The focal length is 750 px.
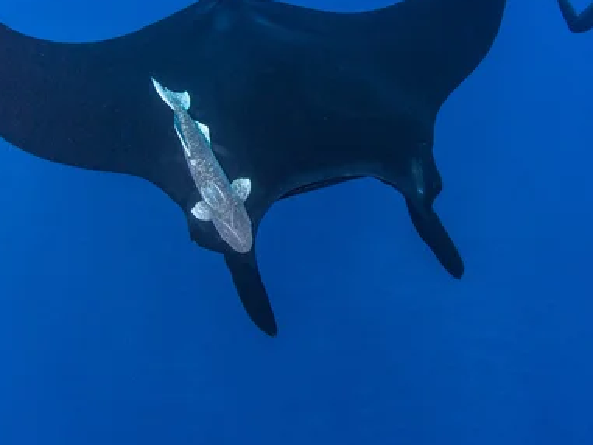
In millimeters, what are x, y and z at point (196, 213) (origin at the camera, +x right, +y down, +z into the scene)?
(-413, -36, 3104)

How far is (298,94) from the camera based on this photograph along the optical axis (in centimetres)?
347

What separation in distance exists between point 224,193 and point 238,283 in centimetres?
38

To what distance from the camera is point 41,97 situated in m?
3.86

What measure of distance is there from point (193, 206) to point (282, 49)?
1007 mm

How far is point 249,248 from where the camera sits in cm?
301

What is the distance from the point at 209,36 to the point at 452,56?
1283 mm

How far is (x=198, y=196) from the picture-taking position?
3.16m

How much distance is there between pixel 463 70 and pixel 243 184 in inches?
59.6

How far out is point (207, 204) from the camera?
3.08 metres

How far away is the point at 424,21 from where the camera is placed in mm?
4152

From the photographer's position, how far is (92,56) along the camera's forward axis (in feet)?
13.4

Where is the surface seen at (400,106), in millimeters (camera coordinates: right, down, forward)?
(502, -558, 3570)

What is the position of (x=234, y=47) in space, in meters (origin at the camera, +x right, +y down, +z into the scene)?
(-0.31, -0.86, 3.66)

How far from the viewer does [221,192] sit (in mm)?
3054

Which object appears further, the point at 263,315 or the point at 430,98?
the point at 430,98

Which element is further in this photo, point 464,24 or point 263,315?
point 464,24

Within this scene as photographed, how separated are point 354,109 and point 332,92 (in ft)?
0.49

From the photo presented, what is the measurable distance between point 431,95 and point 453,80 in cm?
18

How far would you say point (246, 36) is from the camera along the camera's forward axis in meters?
3.71
